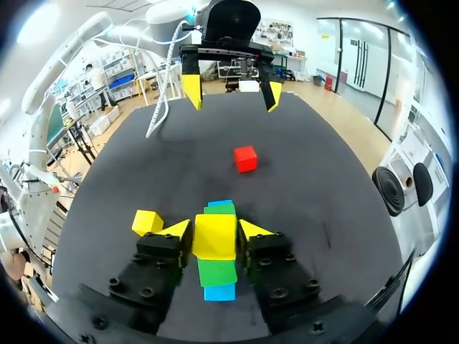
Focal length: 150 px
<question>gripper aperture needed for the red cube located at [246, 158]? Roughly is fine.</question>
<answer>4 cm</answer>
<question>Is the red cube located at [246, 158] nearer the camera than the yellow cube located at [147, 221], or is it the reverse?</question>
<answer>the yellow cube</answer>
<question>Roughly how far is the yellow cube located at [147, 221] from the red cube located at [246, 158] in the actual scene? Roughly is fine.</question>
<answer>17 cm</answer>
